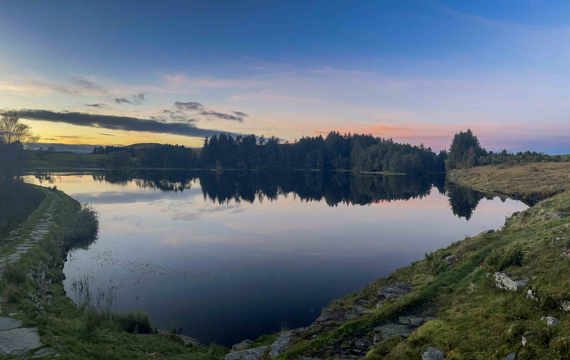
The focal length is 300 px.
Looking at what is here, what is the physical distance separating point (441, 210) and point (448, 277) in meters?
35.3

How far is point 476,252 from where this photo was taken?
1614cm

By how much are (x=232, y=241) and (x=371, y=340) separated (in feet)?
65.9

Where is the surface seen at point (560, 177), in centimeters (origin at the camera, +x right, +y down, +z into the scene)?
(5655, -50, 5902)

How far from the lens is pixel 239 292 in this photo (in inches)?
712

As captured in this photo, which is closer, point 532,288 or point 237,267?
point 532,288

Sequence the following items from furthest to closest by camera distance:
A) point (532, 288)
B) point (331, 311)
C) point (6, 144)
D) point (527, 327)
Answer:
1. point (6, 144)
2. point (331, 311)
3. point (532, 288)
4. point (527, 327)

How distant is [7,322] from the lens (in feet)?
36.0

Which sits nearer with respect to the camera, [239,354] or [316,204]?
[239,354]

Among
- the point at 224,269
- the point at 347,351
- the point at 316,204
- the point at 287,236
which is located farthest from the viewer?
the point at 316,204

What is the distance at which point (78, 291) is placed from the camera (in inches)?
714

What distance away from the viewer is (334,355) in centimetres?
963

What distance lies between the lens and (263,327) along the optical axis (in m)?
14.6

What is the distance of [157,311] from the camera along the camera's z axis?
16.2 meters

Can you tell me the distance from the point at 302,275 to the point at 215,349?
9.13 m

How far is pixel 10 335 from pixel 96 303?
272 inches

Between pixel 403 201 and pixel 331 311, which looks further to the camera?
pixel 403 201

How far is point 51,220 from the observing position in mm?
29960

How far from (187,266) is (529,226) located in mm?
23763

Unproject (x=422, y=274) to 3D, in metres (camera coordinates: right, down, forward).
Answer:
(7.89, 5.40, 16.85)

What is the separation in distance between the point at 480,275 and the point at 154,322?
15.2 meters

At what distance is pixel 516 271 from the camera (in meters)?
10.3

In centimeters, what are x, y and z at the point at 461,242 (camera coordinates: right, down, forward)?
(1318, 466, 2178)
